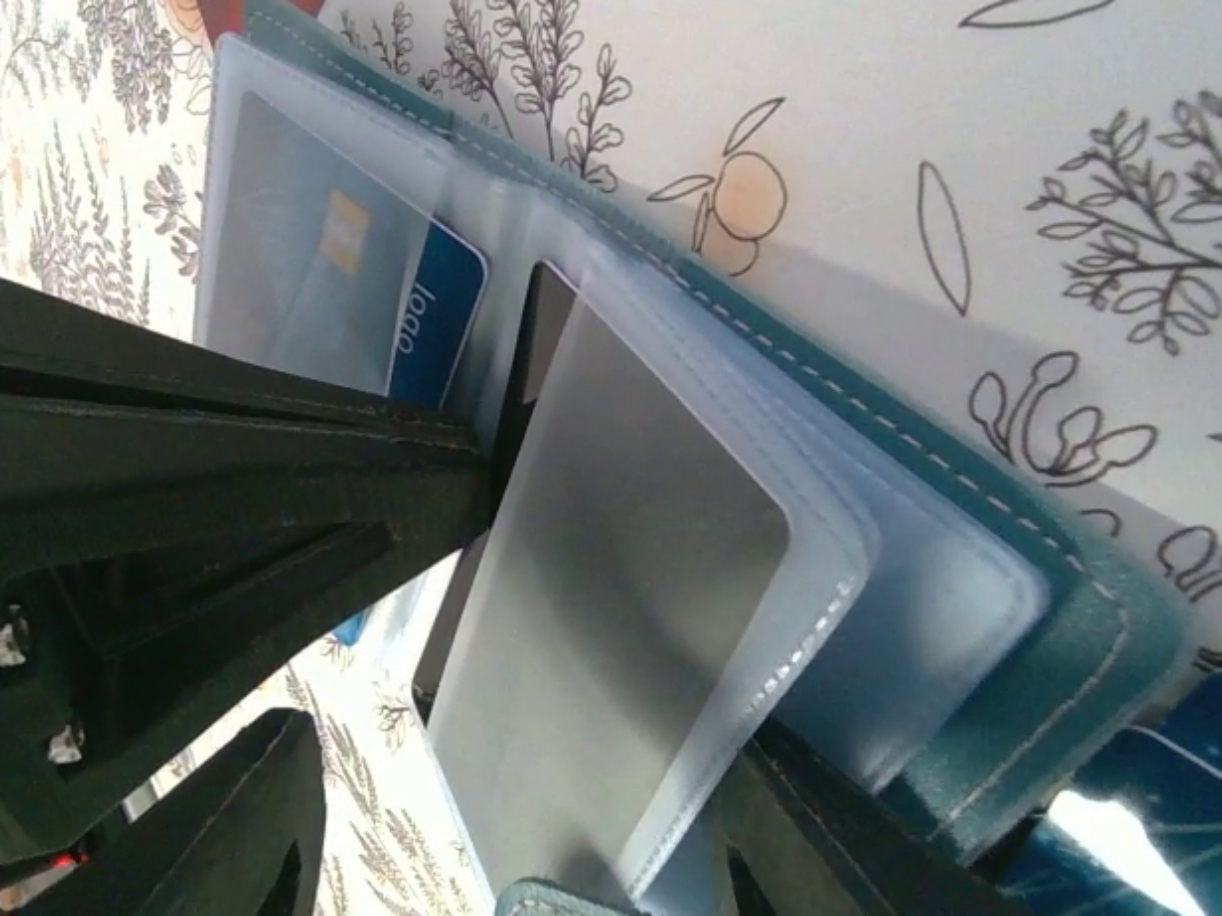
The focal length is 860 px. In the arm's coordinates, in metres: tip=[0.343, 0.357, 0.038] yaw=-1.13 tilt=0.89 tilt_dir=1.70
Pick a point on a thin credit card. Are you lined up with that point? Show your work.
Thin credit card: at (1155, 841)
Spot straight below the gripper: (603, 713)
Error right in the picture ~ 0.051 m
Error up in the picture ~ 0.006 m, after correcting for the viewing angle (in raw pixels, the point is below the landing spot)
Picture right, in the arm's axes = (cos(yaw), sin(yaw)) = (cos(-1.13), sin(-1.13)) = (0.427, -0.904)
Picture up, in the arm's axes = (-sin(yaw), cos(yaw)) = (0.904, 0.427)
Move = error right * picture right + error up * picture up = 0.051 * (0.427, -0.904) + 0.006 * (0.904, 0.427) = (0.027, -0.044) m
Goal = tip + move = (0.343, 0.357) + (0.027, -0.044) = (0.370, 0.313) m
Length of the move = sqrt(0.027**2 + (-0.044)**2) = 0.052 m
Lined up (within 0.02 m)? 0.052 >= 0.02, so no
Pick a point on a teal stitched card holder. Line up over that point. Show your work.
Teal stitched card holder: at (1107, 646)
Spot straight below the gripper: (603, 713)
Error right in the picture ~ 0.047 m
Error up in the picture ~ 0.023 m
Picture right, in the arm's axes = (cos(yaw), sin(yaw)) = (cos(-1.13), sin(-1.13)) = (0.427, -0.904)
Picture up, in the arm's axes = (-sin(yaw), cos(yaw)) = (0.904, 0.427)
Move = error right * picture right + error up * picture up = 0.047 * (0.427, -0.904) + 0.023 * (0.904, 0.427) = (0.041, -0.033) m
Goal = tip + move = (0.343, 0.357) + (0.041, -0.033) = (0.384, 0.324) m
Length of the move = sqrt(0.041**2 + (-0.033)**2) = 0.053 m
Lined up already (within 0.02 m)? 0.053 >= 0.02, so no
